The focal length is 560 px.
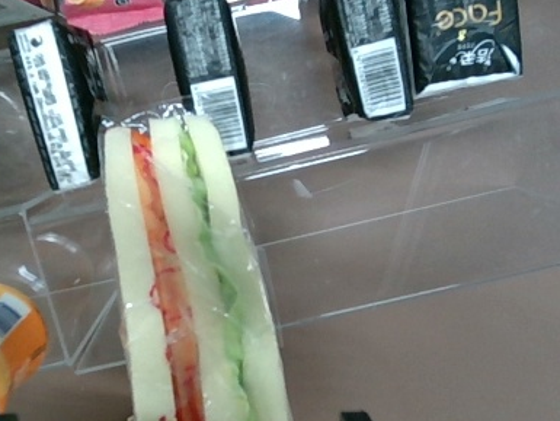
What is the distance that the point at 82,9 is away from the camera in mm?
314

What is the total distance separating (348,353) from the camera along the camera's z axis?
424mm

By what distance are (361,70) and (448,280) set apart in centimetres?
22.0

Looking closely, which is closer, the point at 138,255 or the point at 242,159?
the point at 138,255

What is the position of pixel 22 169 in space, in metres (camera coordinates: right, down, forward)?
(-0.167, -0.027, 0.350)

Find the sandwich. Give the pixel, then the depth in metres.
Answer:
(194, 313), 0.185 metres

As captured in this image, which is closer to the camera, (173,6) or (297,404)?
(173,6)

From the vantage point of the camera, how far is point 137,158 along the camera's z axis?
0.723ft

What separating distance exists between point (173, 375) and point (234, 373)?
19 millimetres

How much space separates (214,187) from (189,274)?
3.9 cm

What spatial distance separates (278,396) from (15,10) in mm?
256

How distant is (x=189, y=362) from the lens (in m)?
0.176

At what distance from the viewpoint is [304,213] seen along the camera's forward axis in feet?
1.327

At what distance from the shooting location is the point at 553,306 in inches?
16.96

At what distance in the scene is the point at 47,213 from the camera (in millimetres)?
248

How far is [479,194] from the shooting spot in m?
0.413

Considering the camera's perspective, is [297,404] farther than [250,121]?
Yes

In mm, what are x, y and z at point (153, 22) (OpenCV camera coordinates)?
(-73, -108, 318)
